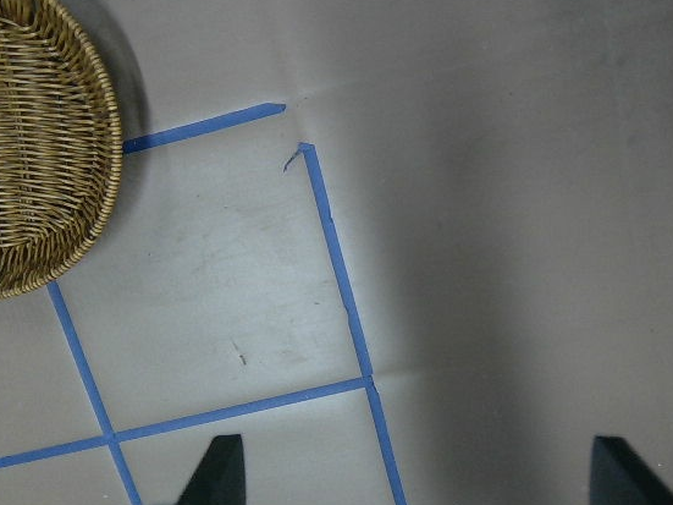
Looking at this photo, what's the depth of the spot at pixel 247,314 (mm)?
The estimated depth of the spot at pixel 247,314 from the camera is 473 mm.
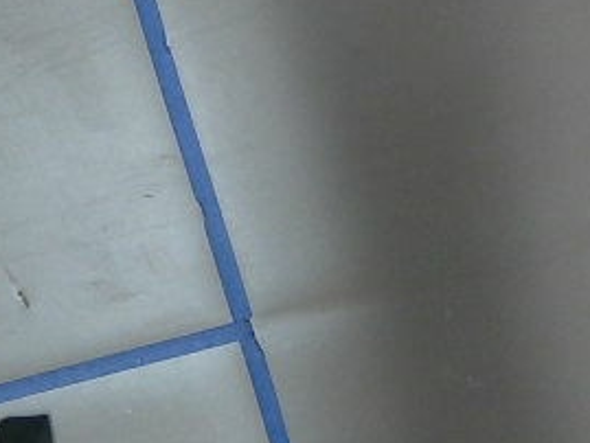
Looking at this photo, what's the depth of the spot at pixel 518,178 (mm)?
The estimated depth of the spot at pixel 518,178 from the camera is 481 mm.
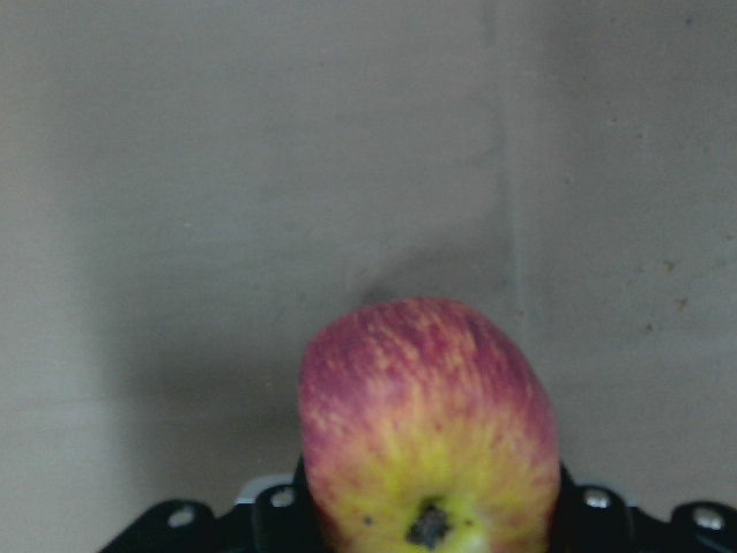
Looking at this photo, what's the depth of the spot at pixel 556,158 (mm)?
The estimated depth of the spot at pixel 556,158 from the camera is 169 mm.
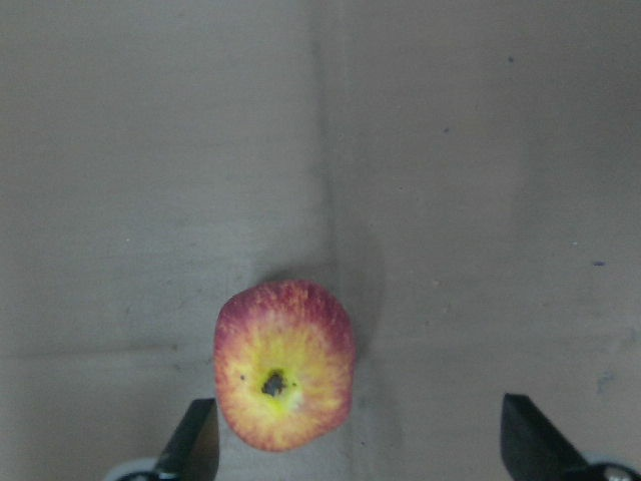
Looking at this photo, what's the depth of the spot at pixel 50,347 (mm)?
The estimated depth of the spot at pixel 50,347 from the camera is 240 mm.
